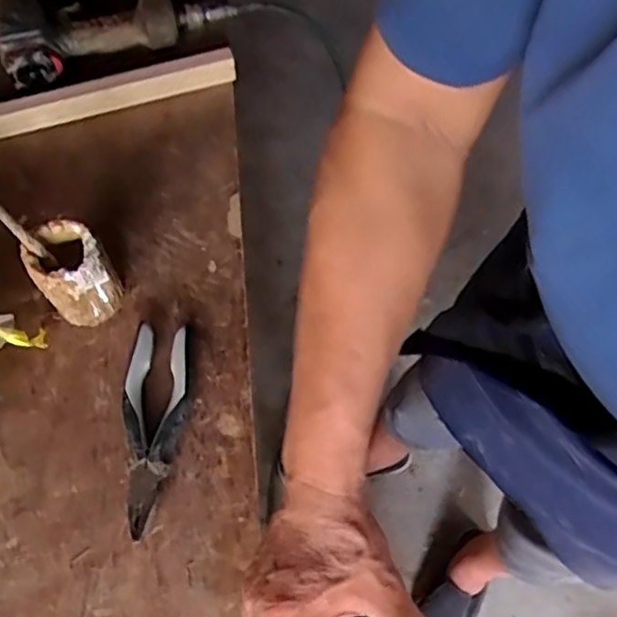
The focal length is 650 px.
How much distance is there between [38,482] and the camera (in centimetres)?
56.1

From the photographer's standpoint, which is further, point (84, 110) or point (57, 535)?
point (84, 110)

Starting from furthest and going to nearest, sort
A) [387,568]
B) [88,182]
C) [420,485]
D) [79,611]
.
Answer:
[420,485] > [88,182] > [79,611] > [387,568]

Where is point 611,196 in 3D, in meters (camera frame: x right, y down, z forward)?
(0.122, -0.045, 0.277)

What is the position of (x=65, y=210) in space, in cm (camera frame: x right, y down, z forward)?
(-25.3, -10.1, 68.1)

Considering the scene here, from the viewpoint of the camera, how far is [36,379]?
0.614 metres

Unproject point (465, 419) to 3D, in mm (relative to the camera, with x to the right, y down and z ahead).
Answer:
(180, 129, 753)

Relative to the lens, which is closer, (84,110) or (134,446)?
(134,446)

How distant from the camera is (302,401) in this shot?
408 millimetres

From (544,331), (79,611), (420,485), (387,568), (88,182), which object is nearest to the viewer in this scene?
(387,568)

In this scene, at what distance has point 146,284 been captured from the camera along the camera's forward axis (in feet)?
2.133

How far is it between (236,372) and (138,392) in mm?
93

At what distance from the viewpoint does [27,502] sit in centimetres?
55.1

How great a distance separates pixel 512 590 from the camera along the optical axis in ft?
3.979

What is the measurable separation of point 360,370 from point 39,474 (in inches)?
13.24

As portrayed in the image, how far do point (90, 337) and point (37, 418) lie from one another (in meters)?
0.091

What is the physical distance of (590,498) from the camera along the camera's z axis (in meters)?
0.590

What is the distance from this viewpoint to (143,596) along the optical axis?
522mm

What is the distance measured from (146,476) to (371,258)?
0.961ft

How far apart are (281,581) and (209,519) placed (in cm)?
18.1

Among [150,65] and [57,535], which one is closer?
[57,535]

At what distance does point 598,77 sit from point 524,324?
0.706ft

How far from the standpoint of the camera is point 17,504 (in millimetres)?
550
